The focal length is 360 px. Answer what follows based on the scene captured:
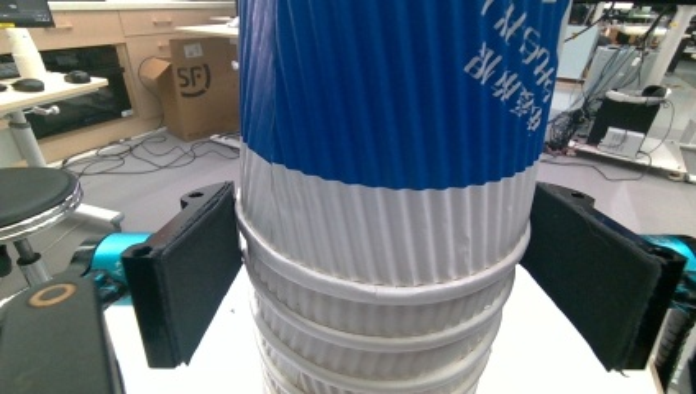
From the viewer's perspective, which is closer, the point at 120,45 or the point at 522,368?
the point at 522,368

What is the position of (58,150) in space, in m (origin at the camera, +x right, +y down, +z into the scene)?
(-1.726, -0.279, 2.103)

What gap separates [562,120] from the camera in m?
2.619

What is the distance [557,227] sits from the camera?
0.087m

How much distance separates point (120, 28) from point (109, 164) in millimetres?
868

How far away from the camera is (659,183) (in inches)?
86.50

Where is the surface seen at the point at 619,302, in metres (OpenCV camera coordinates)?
(0.054, 0.021, 0.070)

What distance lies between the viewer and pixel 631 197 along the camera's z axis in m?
2.016

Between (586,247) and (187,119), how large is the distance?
2611mm

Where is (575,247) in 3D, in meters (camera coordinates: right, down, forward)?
(0.052, 0.011, 0.081)

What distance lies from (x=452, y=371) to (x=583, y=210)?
0.047 meters

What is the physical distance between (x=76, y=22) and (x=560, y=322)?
2.658 metres

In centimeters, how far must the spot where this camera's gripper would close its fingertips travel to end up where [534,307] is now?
40.7

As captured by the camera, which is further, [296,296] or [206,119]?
[206,119]

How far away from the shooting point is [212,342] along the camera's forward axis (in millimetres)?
375

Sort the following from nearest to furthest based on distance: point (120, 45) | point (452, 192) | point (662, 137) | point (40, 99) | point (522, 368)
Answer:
point (452, 192) → point (522, 368) → point (40, 99) → point (120, 45) → point (662, 137)

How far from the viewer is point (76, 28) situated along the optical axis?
2.019 meters

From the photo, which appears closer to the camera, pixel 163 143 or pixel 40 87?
pixel 40 87

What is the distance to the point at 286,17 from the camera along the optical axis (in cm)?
5.0

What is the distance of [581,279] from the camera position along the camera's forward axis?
0.260ft

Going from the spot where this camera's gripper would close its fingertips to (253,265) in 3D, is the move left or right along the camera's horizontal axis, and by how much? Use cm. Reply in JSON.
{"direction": "left", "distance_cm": 3.1}

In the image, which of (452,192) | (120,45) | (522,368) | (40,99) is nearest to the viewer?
(452,192)

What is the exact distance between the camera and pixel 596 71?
8.163 feet

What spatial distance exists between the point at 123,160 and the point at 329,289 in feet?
8.255

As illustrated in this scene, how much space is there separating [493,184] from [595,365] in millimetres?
425

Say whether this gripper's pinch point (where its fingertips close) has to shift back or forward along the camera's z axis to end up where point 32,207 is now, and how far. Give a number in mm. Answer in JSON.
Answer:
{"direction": "forward", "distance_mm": 676}

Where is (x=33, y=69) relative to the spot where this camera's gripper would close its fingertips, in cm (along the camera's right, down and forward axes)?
(-110.2, -45.0, 111.5)
